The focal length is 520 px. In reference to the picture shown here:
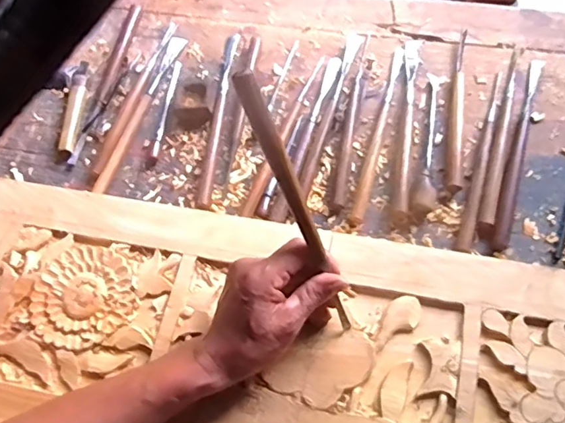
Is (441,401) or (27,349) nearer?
(441,401)

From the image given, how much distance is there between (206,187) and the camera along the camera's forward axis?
63.3cm

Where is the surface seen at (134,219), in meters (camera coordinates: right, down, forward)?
(-0.165, 0.008, 0.586)

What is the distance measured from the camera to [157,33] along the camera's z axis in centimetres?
76.2

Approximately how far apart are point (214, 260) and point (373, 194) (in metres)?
0.20

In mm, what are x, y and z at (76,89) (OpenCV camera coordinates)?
(-283, -167, 723)

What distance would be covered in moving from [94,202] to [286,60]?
309 millimetres

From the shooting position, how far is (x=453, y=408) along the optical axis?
462 mm

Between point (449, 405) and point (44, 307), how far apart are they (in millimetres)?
411

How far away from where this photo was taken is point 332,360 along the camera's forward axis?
1.584ft

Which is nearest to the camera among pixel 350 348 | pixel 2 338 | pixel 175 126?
pixel 350 348

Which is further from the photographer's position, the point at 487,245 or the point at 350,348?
the point at 487,245

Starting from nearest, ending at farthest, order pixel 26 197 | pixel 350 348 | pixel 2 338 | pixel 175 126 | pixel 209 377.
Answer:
1. pixel 209 377
2. pixel 350 348
3. pixel 2 338
4. pixel 26 197
5. pixel 175 126

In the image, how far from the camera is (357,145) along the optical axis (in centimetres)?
64.1

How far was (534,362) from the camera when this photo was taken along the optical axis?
1.538 ft

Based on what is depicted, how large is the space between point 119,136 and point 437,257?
428mm

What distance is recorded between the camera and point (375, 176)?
2.015ft

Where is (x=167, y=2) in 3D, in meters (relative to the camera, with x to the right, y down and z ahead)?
(-0.169, -0.310, 0.776)

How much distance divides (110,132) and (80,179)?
0.239ft

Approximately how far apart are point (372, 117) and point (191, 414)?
0.40 meters

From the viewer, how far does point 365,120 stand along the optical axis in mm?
652

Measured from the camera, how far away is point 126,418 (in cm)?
43.1
